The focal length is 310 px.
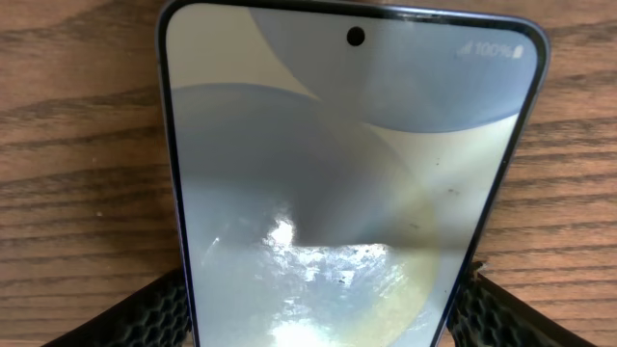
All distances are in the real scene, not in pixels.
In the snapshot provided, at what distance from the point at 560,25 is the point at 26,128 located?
0.404 ft

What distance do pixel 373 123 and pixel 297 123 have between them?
0.052ft

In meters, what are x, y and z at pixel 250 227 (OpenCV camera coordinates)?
(-0.015, 0.013, 0.078)

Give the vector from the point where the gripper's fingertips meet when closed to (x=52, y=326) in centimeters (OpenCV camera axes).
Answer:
(-8.6, 1.8, 1.0)

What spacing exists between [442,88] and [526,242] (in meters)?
0.059

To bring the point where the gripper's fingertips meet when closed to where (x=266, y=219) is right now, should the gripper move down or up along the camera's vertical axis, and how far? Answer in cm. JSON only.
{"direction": "up", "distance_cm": 2.3}

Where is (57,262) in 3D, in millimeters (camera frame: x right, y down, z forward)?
(-76, 27, 93)

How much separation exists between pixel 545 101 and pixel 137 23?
0.092 metres

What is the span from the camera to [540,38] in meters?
0.057

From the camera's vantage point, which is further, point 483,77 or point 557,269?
point 557,269

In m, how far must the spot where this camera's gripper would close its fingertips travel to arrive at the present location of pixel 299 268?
0.015

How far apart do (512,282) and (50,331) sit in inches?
6.03

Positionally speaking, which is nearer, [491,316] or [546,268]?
[491,316]

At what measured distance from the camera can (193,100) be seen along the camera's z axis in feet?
0.210

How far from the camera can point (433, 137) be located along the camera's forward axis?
66mm

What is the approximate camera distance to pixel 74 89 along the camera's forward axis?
0.071 m

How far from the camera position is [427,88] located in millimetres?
62

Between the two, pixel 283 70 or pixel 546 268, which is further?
pixel 546 268

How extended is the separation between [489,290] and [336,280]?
0.128ft

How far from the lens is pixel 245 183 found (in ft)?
0.236

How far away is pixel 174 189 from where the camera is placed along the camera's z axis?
2.93 inches

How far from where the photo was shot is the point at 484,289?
80 millimetres

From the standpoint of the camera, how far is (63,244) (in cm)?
9.0

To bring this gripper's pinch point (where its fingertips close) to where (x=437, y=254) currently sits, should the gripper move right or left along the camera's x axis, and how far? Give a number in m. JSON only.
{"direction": "right", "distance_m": 0.034}

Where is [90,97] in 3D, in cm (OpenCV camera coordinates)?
(-5.1, -1.8, 7.2)
